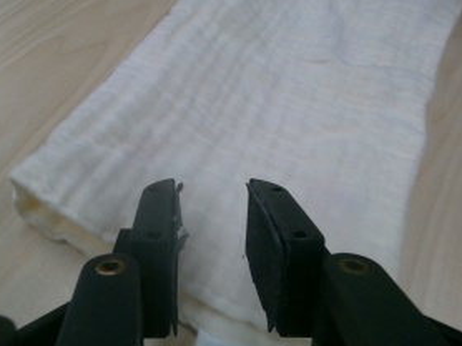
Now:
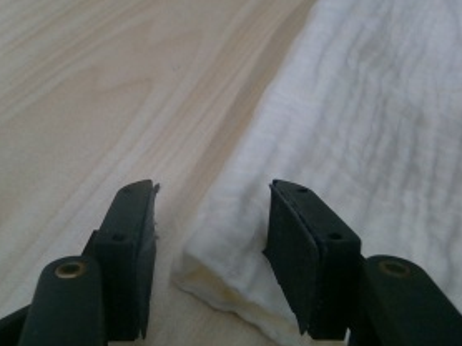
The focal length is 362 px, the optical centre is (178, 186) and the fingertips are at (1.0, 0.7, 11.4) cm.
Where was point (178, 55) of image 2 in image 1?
[129, 23]
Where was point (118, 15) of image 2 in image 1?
out of view
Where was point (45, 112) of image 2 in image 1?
[21, 69]
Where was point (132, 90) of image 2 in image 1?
[90, 50]
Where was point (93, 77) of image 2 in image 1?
[60, 42]
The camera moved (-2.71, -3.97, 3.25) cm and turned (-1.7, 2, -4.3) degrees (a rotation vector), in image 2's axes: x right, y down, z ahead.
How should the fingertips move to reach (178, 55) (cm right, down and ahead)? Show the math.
Same point in image 1: (129, 23)
Lens distortion: small
With the camera's turn undone = (129, 23) rotated by (1.7, -2, 4.3) degrees = (128, 5)
Disparity in x = 128 − 178 = -50 px
Pixels from centre = 128 − 178 = -50 px
Depth = (focal length × move right − pixels from centre × move ahead) ÷ disparity = (362 × (-2.71) − (-50) × 3.25) ÷ (-50) = (-981.02 − (-162.5)) ÷ (-50) = -818.52 ÷ (-50) = 16.4 cm
Right of the camera = (x − centre x) × depth ÷ focal length = (178 − 178) × 16.4 ÷ 362 = 0.0 cm
Down from the camera = (y − centre y) × depth ÷ focal length = (55 − 186) × 16.4 ÷ 362 = -5.9 cm
From the fingertips = (right, down, depth) − fingertips = (0.0, -5.9, 16.4) − (1.0, 0.7, 11.4) = (-1.0, -6.6, 5.0) cm
If I closed now, would that point be between the fingertips? no
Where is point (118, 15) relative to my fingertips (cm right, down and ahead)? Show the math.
Same point in image 1: out of view, so can't triangulate
Estimated depth ≈ 17.0 cm
Right of the camera = (x − centre x) × depth ÷ focal length = (118 − 178) × 17.0 ÷ 362 = -2.8 cm
Down from the camera = (y − centre y) × depth ÷ focal length = (15 − 186) × 17.0 ÷ 362 = -8.0 cm
From the fingertips = (right, down, depth) − fingertips = (-2.8, -8.0, 17.0) − (1.0, 0.7, 11.4) = (-3.8, -8.7, 5.6) cm
If I closed now, would that point be between the fingertips? no
